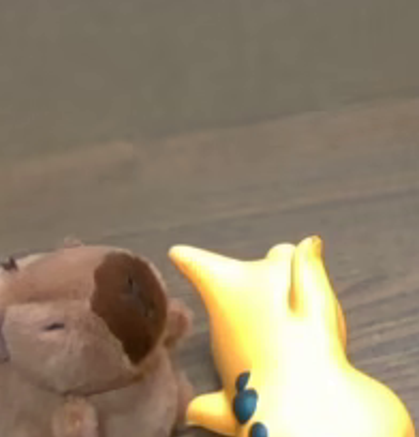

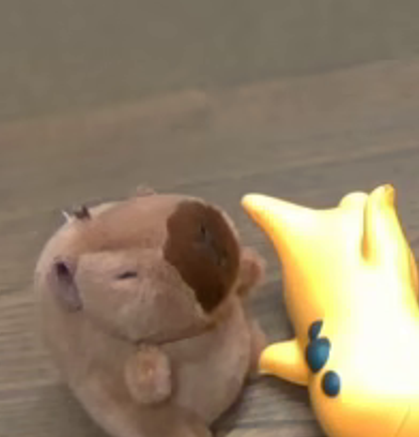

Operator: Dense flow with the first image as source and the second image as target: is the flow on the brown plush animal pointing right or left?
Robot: right
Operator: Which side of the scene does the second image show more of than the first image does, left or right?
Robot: left
